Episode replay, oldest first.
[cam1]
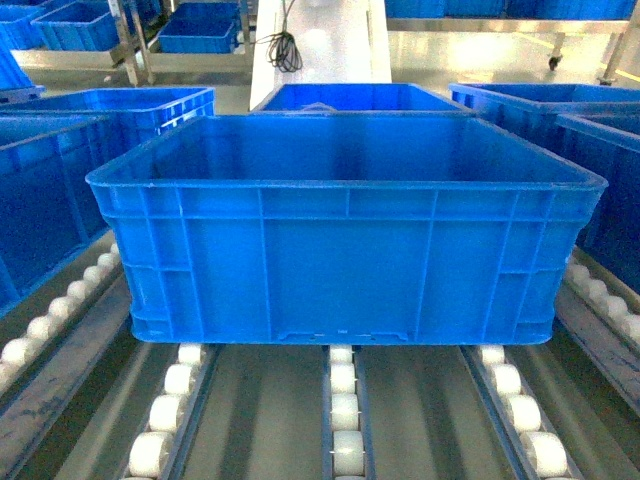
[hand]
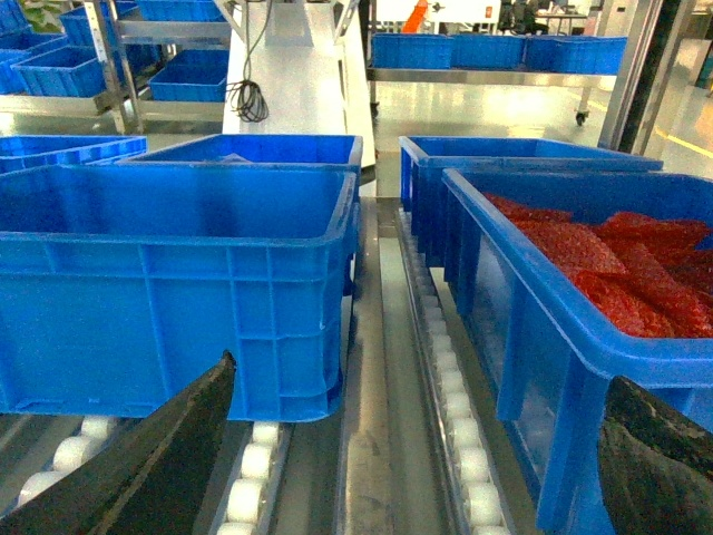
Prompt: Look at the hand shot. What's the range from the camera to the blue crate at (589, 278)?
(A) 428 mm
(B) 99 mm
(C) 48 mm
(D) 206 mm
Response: (A)

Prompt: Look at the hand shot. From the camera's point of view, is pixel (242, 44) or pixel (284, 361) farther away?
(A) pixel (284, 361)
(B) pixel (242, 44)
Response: (B)

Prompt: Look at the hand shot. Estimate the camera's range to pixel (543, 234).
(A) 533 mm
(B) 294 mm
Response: (A)

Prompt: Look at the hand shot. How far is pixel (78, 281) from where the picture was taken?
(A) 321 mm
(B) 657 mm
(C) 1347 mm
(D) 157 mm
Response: (A)

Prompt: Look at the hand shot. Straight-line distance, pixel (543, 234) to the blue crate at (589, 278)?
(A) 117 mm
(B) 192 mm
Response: (A)

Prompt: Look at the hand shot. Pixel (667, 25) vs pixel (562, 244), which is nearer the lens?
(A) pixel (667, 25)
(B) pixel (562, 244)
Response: (B)

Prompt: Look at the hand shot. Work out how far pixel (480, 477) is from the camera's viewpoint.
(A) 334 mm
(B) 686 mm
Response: (A)

